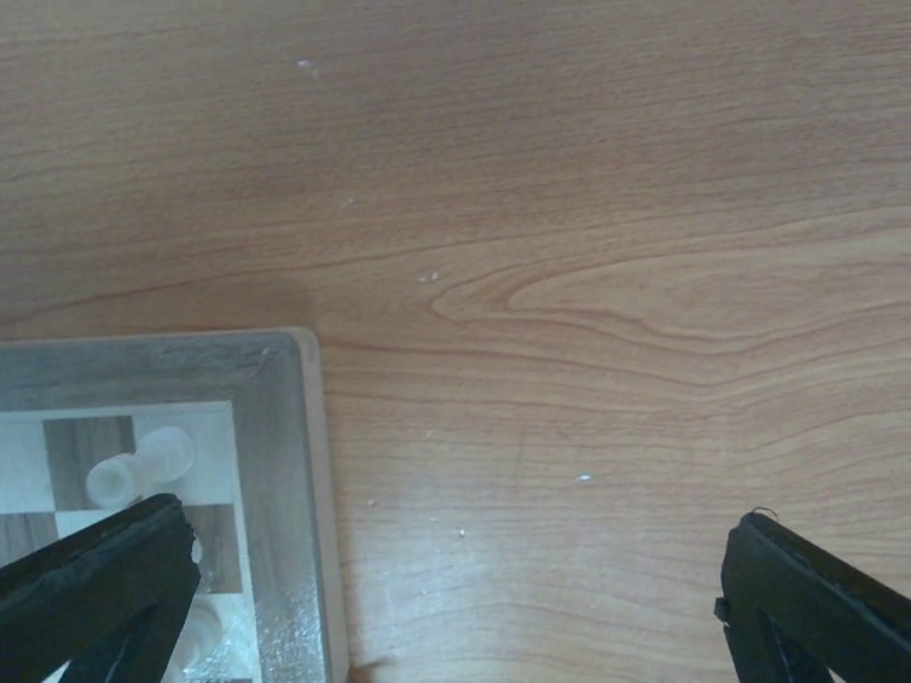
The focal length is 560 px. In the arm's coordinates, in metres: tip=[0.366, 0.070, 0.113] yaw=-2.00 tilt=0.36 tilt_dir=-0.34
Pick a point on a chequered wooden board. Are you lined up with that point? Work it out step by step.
Chequered wooden board: at (49, 448)
Where the gripper would land: (473, 411)
Error right in the image ≈ -0.137 m
Error up in the image ≈ -0.009 m
Image right, in the arm's axes = (cos(yaw), sin(yaw)) = (cos(-2.00), sin(-2.00)) = (-0.416, -0.909)
Image up, in the arm's axes = (-sin(yaw), cos(yaw)) = (0.909, -0.416)
Move = error right * image right + error up * image up = -0.137 * (-0.416, -0.909) + (-0.009) * (0.909, -0.416) = (0.049, 0.128) m
New position = tip + move = (0.366, 0.070) + (0.049, 0.128) = (0.415, 0.198) m
Distance to move = sqrt(0.049^2 + 0.128^2) = 0.137 m
Lined up (within 0.02 m)? 0.137 >= 0.02, so no
